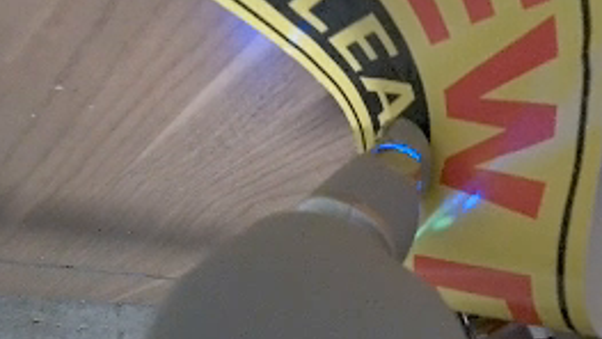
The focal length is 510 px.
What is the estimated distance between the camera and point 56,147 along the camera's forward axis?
0.904 ft

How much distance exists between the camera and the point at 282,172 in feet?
0.927

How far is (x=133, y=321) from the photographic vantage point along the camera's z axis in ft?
2.609

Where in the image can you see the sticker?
(474,85)

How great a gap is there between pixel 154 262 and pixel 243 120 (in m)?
0.312

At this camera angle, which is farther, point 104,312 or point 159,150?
point 104,312

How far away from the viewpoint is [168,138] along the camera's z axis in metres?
0.255

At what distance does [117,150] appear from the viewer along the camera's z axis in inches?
10.70

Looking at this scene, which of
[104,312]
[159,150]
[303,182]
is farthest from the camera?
[104,312]

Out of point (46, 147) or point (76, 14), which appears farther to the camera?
point (46, 147)

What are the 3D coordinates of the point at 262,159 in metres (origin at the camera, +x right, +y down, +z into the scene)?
(-0.016, -0.003, 0.267)

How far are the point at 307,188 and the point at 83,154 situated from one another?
10.6cm

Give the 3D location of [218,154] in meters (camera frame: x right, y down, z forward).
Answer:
(-0.036, -0.005, 0.267)

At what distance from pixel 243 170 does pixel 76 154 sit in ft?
0.241

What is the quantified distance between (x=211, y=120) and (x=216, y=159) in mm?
41

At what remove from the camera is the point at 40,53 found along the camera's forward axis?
8.00 inches

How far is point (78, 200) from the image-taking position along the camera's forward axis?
346 millimetres

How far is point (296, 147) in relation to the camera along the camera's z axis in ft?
0.824
